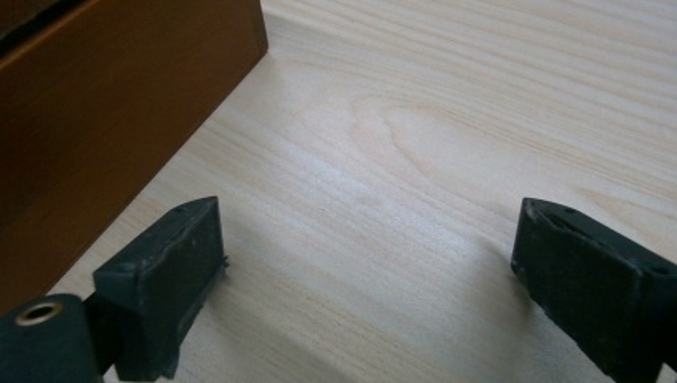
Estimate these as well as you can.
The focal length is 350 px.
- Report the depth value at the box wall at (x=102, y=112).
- 3.5 inches
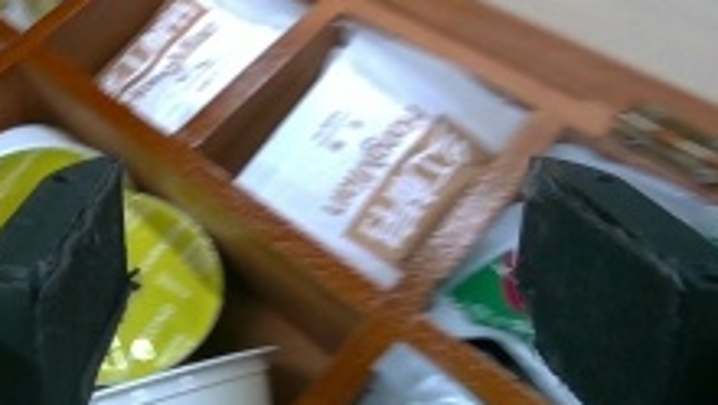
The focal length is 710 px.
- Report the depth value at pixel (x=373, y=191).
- 6.6 inches
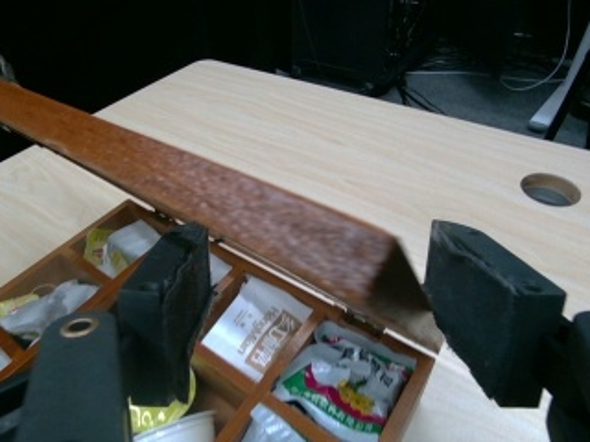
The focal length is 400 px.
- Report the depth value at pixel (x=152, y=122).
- 20.6 inches
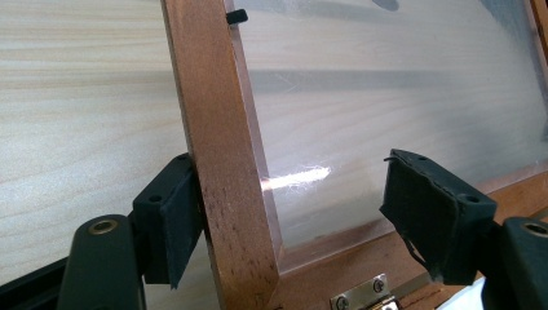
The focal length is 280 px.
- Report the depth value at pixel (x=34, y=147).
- 4.8 inches
